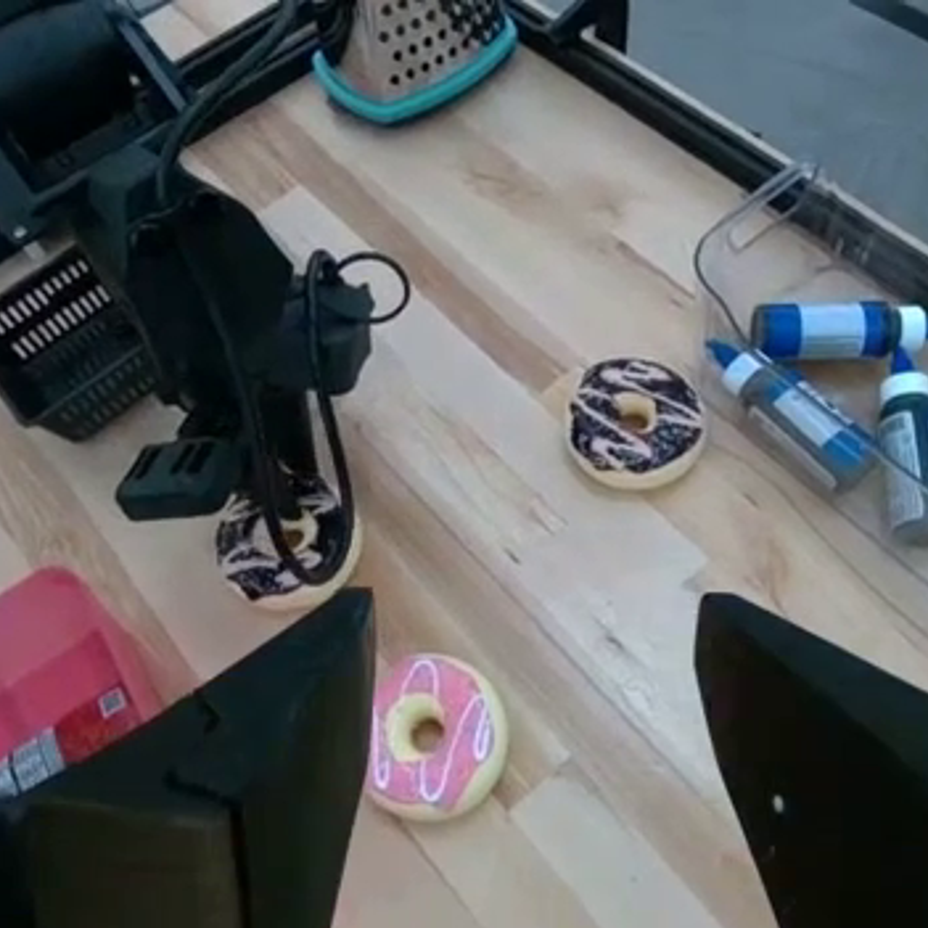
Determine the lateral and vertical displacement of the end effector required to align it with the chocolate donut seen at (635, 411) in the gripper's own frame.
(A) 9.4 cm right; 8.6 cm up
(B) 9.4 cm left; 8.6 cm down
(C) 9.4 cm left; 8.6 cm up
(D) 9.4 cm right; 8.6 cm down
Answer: D
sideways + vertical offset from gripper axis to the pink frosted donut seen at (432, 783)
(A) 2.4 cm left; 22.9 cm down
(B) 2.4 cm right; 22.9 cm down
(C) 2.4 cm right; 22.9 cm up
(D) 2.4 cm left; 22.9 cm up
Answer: A
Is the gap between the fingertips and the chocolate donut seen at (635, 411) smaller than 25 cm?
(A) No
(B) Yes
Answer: A
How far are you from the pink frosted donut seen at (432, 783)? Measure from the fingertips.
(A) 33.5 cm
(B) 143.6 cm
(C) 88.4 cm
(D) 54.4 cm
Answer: A
